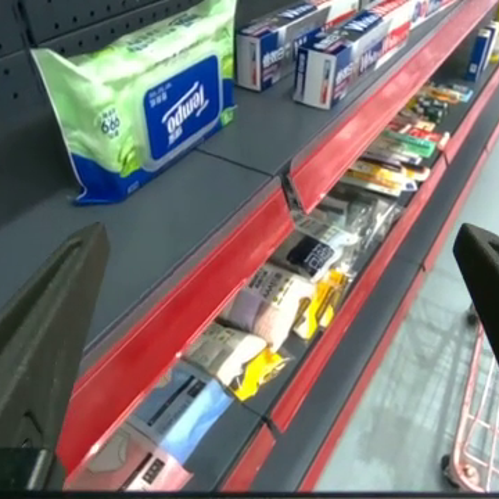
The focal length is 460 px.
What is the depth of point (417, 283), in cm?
137.0
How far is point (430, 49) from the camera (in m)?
0.62
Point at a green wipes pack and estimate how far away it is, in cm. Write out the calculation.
Position in the image: (142, 92)
Opposite edges: (136, 32), (174, 161)
Apparent span = sqrt((174 - 136)^2 + (161 - 32)^2) = 134 px
Real span: about 10.0 cm
Depth = focal length * real span / apparent span = 460 * 10.0 / 134 = 34.3 cm
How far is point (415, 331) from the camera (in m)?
1.39
